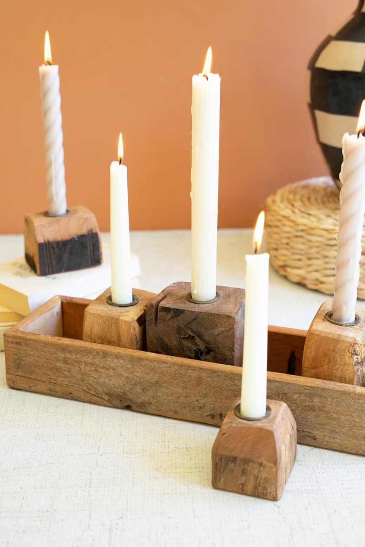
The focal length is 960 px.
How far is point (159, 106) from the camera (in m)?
1.44
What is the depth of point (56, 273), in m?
1.10
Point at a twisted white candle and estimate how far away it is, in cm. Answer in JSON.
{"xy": [52, 134], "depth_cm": 110.0}
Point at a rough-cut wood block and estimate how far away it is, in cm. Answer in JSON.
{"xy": [255, 453], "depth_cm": 80.1}
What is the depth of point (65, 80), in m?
1.42
